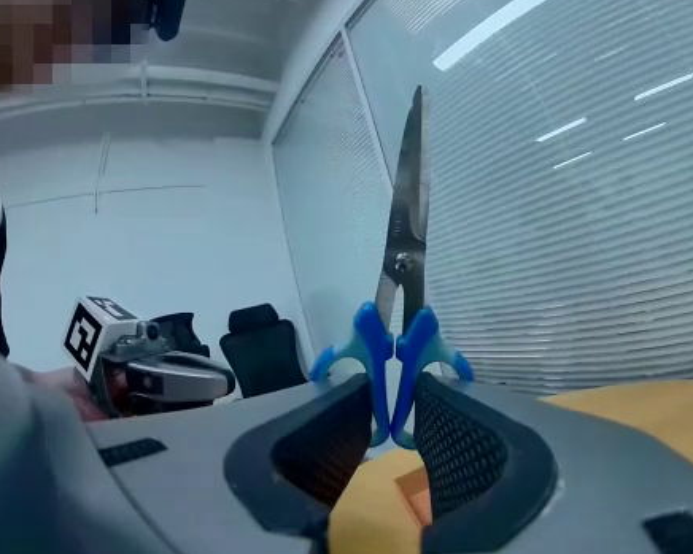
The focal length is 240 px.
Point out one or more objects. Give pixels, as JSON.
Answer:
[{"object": "scissors", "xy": [394, 330]}]

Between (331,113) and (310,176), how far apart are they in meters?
0.365

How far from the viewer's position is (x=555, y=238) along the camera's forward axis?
41.0 cm

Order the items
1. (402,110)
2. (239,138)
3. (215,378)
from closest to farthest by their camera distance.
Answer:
(215,378), (402,110), (239,138)

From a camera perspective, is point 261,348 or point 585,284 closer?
point 585,284

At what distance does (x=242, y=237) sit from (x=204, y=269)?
0.345 meters

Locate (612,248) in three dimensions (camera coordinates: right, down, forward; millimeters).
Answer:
(535, -48, 306)

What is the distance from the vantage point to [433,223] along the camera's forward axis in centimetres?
69.8

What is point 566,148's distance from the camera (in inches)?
13.32

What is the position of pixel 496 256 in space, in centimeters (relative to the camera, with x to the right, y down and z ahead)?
(38.9, -5.0, 54.6)

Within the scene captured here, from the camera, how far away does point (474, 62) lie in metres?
0.447

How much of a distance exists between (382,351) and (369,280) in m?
0.924

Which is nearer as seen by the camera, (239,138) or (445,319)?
(445,319)

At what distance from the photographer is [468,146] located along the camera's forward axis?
540 millimetres

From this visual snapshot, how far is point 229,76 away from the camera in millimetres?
1307

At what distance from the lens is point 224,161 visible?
1.724 m

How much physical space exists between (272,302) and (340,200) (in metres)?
0.982

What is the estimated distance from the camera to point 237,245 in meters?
1.691
